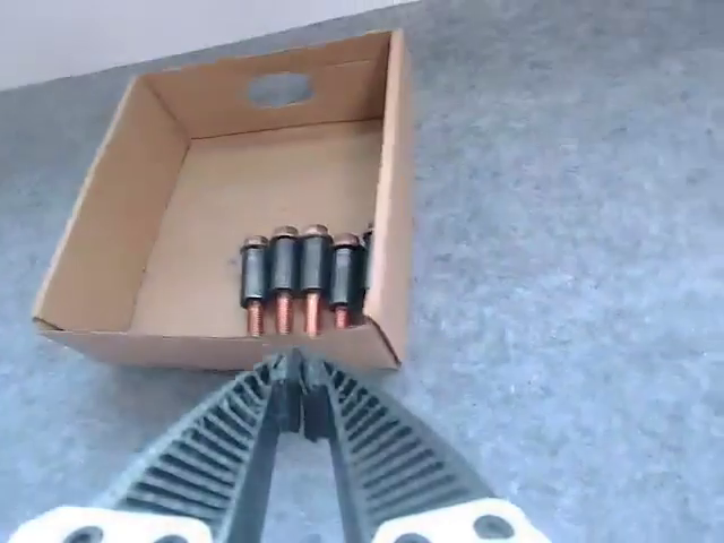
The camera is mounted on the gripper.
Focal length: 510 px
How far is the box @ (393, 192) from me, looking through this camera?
249 millimetres
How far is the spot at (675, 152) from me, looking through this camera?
278 millimetres
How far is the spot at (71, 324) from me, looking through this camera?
280 millimetres
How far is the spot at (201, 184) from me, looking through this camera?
372 millimetres
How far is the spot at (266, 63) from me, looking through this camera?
320 millimetres
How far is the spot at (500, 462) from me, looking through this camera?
230 millimetres
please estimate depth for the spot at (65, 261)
275 millimetres
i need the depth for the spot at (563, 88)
316 millimetres
